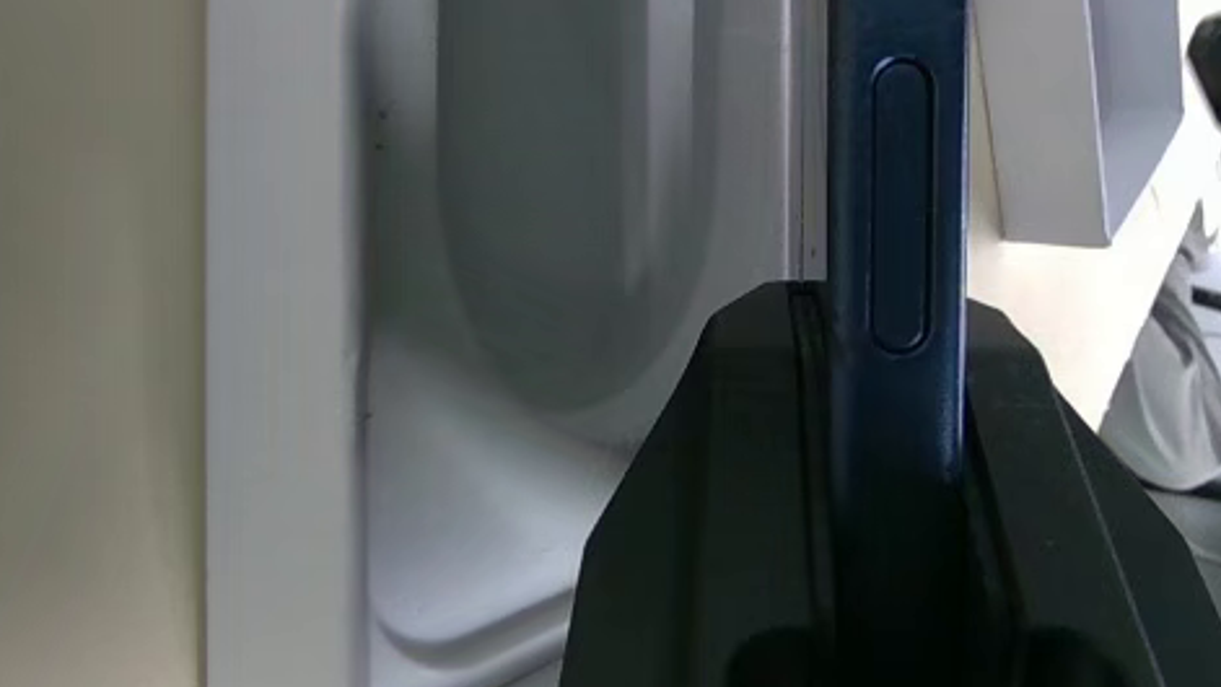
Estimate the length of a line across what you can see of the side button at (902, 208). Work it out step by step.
Real size ≈ 1.9 cm
Edge pixels: (902, 58), (902, 353)
Size in pixels = 353 - 58 = 295 px
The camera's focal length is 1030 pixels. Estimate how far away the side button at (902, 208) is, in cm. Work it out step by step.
Distance from the camera = focal length * real size / size in pixels = 1030 * 1.9 / 295 = 6.6 cm
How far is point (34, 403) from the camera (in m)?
0.082
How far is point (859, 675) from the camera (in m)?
0.063
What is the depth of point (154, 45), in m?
0.086
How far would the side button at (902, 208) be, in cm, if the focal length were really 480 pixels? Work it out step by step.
Distance from the camera = focal length * real size / size in pixels = 480 * 1.9 / 295 = 3.1 cm
